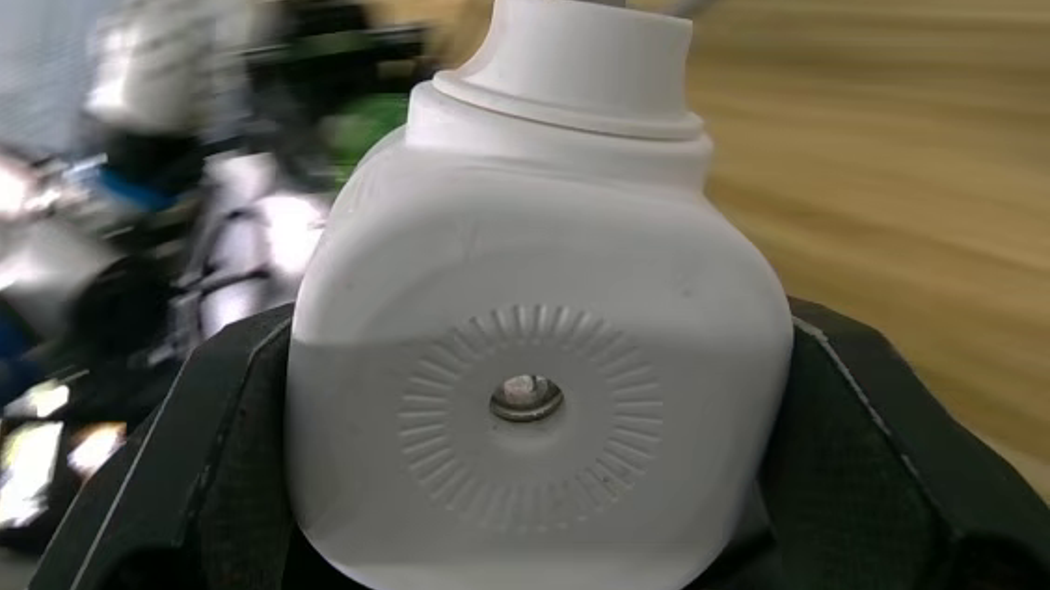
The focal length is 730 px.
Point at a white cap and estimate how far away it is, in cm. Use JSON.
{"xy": [568, 64], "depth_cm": 7.6}
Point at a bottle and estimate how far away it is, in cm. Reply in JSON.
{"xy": [538, 354], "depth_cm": 7.9}
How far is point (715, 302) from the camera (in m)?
0.076
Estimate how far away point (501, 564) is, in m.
0.088
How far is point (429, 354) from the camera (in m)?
0.078
